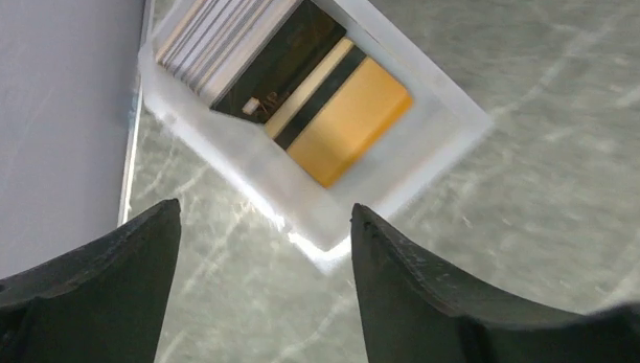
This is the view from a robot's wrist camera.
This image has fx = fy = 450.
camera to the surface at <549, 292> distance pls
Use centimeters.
32.9
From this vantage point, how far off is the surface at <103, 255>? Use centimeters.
9.3
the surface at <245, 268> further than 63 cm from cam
No.
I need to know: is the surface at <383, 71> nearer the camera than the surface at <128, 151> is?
Yes.
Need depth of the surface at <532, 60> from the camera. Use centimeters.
28.6
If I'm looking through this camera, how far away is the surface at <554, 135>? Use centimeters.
29.8
